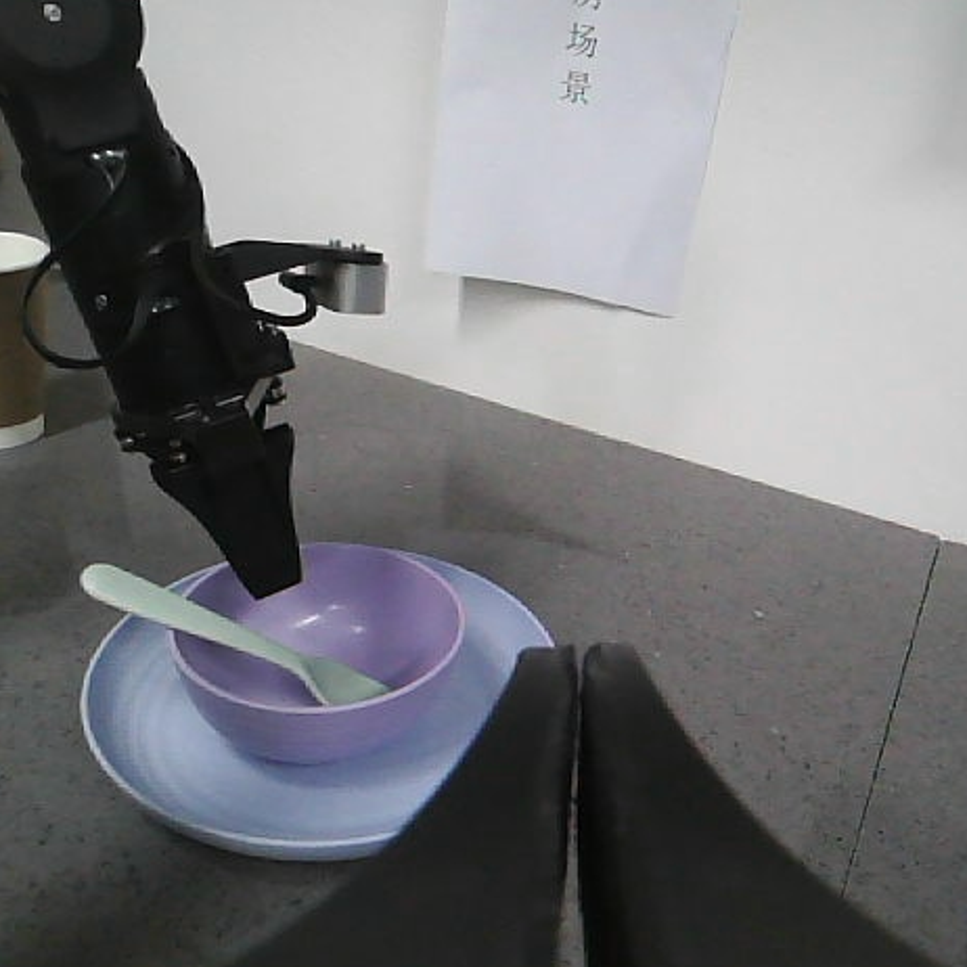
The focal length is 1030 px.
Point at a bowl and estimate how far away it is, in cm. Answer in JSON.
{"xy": [371, 610], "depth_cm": 55.5}
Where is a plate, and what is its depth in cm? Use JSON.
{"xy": [245, 804], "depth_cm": 45.2}
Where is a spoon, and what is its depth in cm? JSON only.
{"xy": [340, 685], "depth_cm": 50.5}
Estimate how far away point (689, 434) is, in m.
0.847
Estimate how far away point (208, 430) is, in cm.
41.0
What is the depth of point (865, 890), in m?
0.465
